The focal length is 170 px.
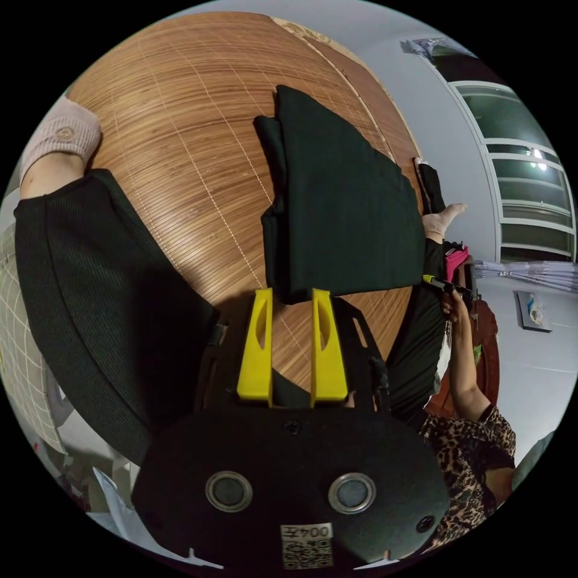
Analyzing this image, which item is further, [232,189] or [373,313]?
[373,313]

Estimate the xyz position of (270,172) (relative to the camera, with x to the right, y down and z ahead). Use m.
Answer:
(-0.034, -0.191, 0.224)

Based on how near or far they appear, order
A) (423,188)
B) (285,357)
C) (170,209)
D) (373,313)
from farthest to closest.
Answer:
(423,188)
(373,313)
(285,357)
(170,209)

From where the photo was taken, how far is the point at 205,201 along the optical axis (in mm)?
180

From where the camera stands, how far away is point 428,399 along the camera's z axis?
0.460 metres

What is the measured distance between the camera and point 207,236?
0.624 feet

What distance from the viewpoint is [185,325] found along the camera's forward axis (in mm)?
182

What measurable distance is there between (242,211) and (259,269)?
0.282 ft

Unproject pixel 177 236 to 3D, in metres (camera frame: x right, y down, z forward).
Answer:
(-0.136, -0.069, 0.169)

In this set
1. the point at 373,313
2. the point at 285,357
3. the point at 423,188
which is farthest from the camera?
the point at 423,188

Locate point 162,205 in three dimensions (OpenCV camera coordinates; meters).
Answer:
(-0.154, -0.106, 0.150)

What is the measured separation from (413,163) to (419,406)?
124.5 cm

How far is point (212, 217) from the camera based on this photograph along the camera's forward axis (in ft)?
0.622

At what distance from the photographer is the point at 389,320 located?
51.1 centimetres

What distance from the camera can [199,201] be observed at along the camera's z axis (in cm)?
17.6

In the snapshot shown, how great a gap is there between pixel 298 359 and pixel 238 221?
0.248 m

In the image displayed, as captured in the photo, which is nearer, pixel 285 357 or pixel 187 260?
pixel 187 260

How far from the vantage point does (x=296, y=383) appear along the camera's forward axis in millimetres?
302

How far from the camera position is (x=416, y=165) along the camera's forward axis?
0.644 m

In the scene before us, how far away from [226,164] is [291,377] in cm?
36.2

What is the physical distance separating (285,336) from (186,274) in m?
0.177

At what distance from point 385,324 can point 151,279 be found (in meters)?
0.577

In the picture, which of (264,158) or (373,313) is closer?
(264,158)
